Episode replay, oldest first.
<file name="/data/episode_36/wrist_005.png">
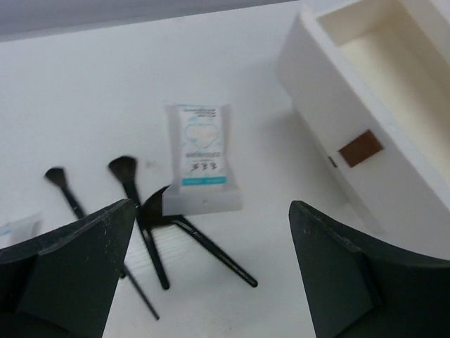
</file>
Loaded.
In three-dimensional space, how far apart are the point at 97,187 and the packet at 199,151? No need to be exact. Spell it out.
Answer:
one hundred forty-nine millimetres
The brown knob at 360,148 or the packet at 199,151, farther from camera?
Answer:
the packet
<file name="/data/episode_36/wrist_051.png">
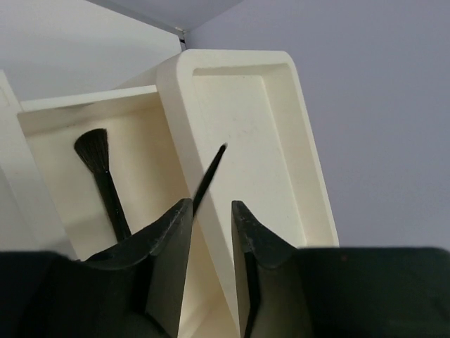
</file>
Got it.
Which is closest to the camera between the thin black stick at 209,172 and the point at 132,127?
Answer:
the thin black stick at 209,172
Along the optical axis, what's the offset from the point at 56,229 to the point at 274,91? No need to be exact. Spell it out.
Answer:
two hundred four millimetres
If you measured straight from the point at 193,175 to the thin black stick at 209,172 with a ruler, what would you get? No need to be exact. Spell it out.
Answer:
thirteen millimetres
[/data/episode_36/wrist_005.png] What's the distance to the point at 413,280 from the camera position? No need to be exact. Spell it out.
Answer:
fifty-four millimetres
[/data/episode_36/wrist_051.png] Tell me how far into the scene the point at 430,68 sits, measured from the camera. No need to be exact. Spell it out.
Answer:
four hundred forty-four millimetres
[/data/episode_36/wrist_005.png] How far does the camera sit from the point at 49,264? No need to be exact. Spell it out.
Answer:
seventy-eight millimetres
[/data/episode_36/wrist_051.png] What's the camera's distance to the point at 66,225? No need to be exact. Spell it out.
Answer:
one hundred eighty-nine millimetres
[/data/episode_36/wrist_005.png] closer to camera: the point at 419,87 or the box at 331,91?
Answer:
the box at 331,91
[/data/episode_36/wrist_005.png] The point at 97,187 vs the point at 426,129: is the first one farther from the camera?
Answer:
yes
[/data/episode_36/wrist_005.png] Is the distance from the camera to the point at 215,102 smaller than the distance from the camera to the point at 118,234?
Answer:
no
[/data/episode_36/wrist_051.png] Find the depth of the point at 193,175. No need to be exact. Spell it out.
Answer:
two hundred eight millimetres
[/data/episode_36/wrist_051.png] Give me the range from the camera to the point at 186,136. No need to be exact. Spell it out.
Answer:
one hundred ninety-nine millimetres
